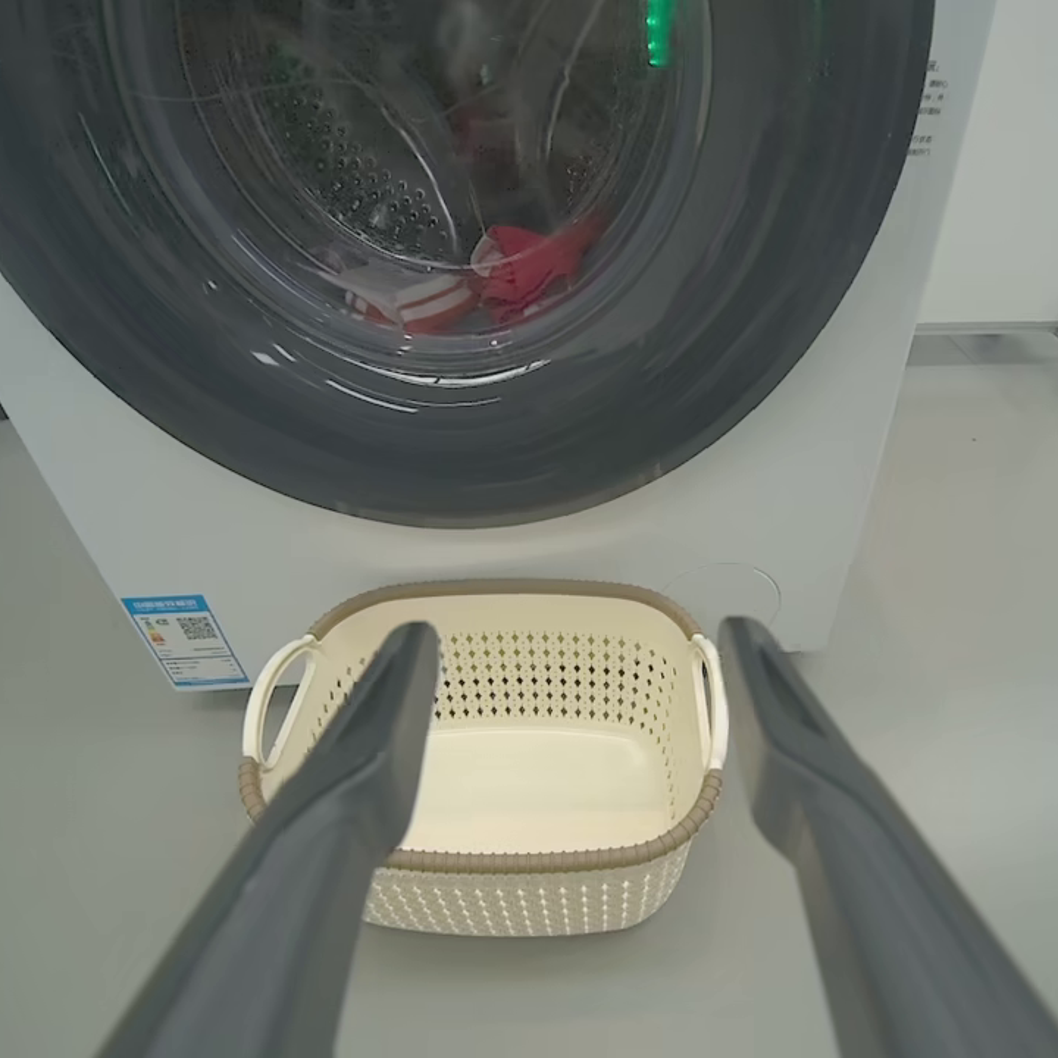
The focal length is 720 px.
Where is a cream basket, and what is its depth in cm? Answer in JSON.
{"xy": [569, 788], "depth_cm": 53.7}
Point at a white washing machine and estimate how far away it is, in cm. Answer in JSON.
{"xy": [425, 281], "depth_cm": 46.1}
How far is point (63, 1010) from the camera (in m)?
0.437
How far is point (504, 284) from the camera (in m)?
0.455
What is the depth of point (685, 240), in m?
0.375
